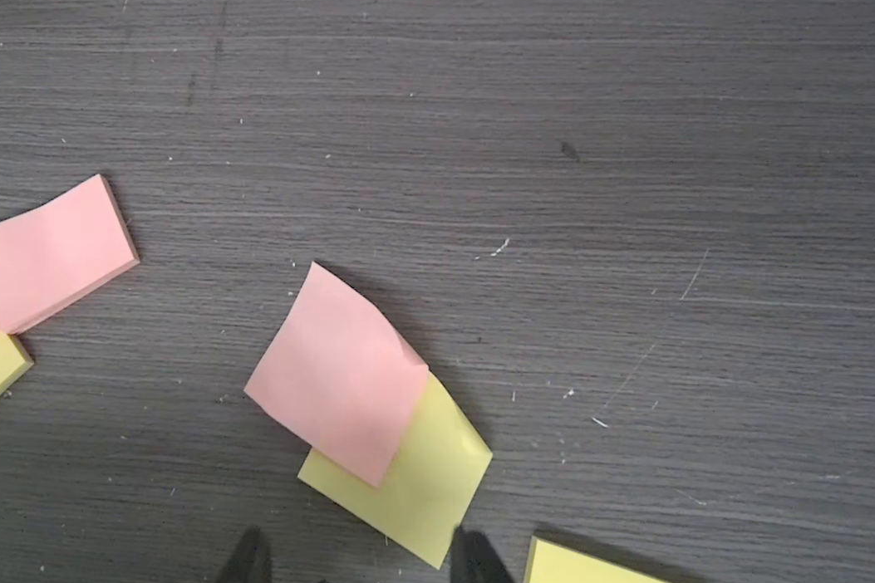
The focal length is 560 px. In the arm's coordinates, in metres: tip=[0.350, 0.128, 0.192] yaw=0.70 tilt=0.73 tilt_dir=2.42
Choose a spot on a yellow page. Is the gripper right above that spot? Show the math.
Yellow page: at (415, 485)
Where the gripper would land: (424, 456)
Error right in the picture: about -0.005 m
Error up in the picture: about -0.012 m
Picture right, in the arm's axes = (cos(yaw), sin(yaw)) = (cos(0.70), sin(0.70)) = (0.765, 0.644)
Picture up, in the arm's axes = (-sin(yaw), cos(yaw)) = (-0.644, 0.765)
Move = error right * picture right + error up * picture up = -0.005 * (0.765, 0.644) + (-0.012) * (-0.644, 0.765) = (0.004, -0.012) m
Goal = tip + move = (0.350, 0.128) + (0.004, -0.012) = (0.354, 0.116) m
Length of the move = sqrt(0.004^2 + (-0.012)^2) = 0.013 m
Lined up (within 0.02 m)? 0.013 < 0.02, so yes
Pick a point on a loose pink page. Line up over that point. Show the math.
Loose pink page: at (336, 373)
Where the gripper would land: (424, 456)
Error right in the picture: about -0.040 m
Error up in the picture: about 0.035 m
Picture right, in the arm's axes = (cos(yaw), sin(yaw)) = (cos(0.70), sin(0.70)) = (0.765, 0.644)
Picture up, in the arm's axes = (-sin(yaw), cos(yaw)) = (-0.644, 0.765)
Move = error right * picture right + error up * picture up = -0.040 * (0.765, 0.644) + 0.035 * (-0.644, 0.765) = (-0.053, 0.001) m
Goal = tip + move = (0.350, 0.128) + (-0.053, 0.001) = (0.297, 0.129) m
Length of the move = sqrt((-0.053)^2 + 0.001^2) = 0.053 m
Lined up to begin with (within 0.02 m)? 0.053 >= 0.02, so no
